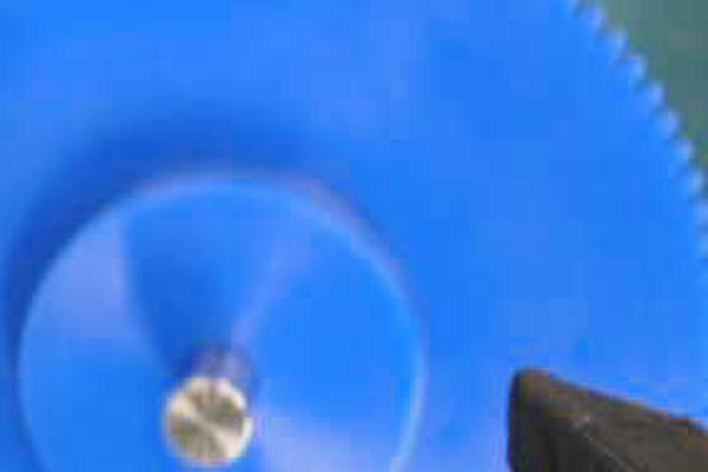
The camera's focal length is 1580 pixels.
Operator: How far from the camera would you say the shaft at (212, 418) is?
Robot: 8.5 in
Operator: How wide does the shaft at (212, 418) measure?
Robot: 0.5 in
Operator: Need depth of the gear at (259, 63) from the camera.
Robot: 9.0 in
